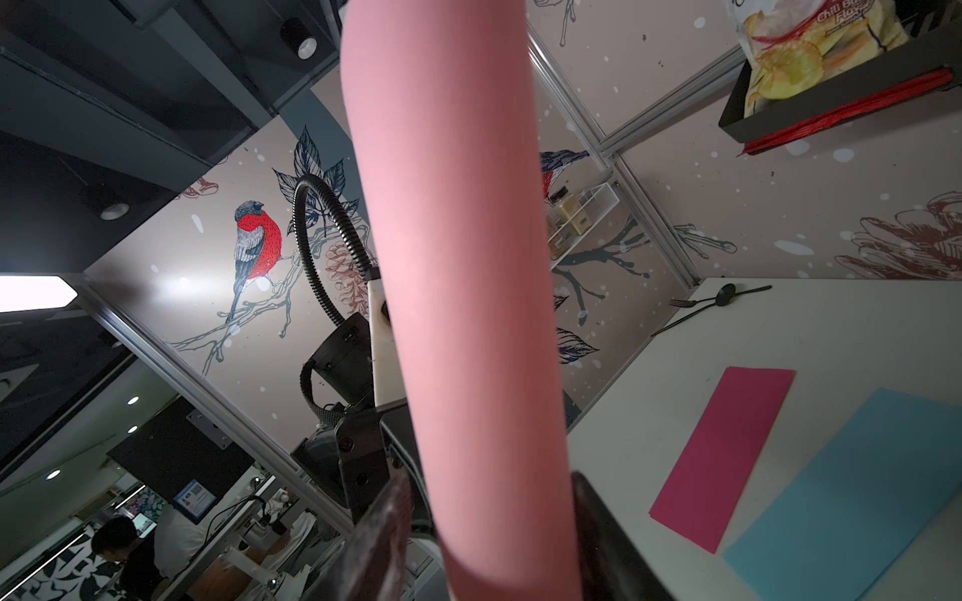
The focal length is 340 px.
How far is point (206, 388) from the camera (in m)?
0.71
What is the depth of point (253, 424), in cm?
73.9
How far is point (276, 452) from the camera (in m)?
0.74
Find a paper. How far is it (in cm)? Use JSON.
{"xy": [696, 502], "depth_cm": 50.2}
